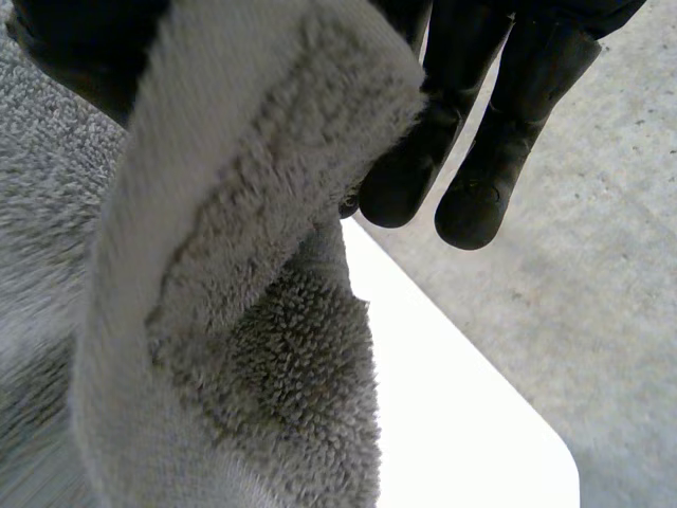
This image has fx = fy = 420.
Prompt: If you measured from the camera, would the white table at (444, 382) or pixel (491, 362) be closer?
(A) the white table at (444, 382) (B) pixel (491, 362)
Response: A

